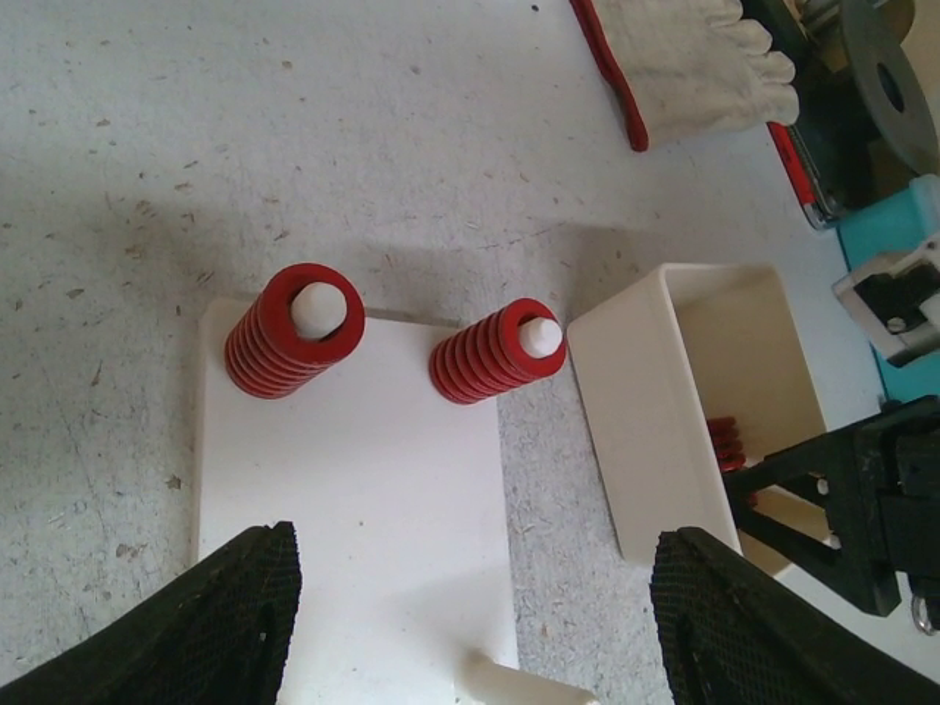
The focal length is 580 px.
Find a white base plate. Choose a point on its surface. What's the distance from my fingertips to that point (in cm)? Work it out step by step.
Where the fingertips would meet: at (483, 560), depth: about 9.5 cm
White base plate: at (353, 500), depth: about 20.8 cm
Ahead = object depth - fingertip depth = 20.8 - 9.5 = 11.3 cm
Right of the fingertips: about -4.6 cm
Down from the fingertips: about 1.7 cm
Straight-line distance = sqrt(ahead^2 + right^2 + down^2) = sqrt(11.3^2 + (-4.6)^2 + 1.7^2) = 12.3 cm
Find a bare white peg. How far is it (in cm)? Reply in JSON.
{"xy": [522, 683], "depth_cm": 19.0}
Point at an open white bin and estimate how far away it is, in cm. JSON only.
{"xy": [646, 426], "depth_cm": 27.2}
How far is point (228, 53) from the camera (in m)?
0.237
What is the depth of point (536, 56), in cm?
35.8
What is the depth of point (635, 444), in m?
0.279
